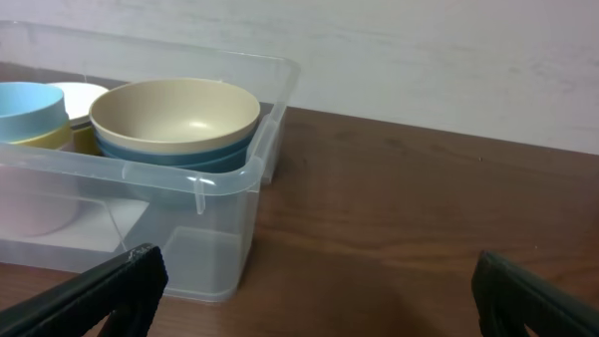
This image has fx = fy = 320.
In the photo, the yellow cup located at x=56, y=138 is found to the left of the gripper.
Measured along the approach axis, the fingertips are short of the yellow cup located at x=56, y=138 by 0.160 m.
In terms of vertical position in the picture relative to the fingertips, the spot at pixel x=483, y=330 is further down.
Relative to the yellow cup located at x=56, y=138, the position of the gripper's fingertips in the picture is lower.
